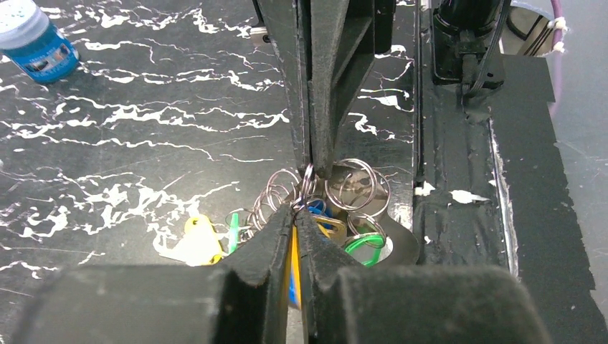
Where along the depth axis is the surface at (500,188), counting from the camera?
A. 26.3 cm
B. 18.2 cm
A

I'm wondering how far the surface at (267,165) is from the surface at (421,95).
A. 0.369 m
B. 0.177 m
B

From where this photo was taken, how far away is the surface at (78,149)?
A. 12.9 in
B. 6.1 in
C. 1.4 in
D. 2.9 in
A

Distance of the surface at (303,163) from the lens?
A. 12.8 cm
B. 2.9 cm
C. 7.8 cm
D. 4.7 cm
A

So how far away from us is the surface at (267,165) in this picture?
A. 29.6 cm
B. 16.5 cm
A

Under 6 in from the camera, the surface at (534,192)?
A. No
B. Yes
A

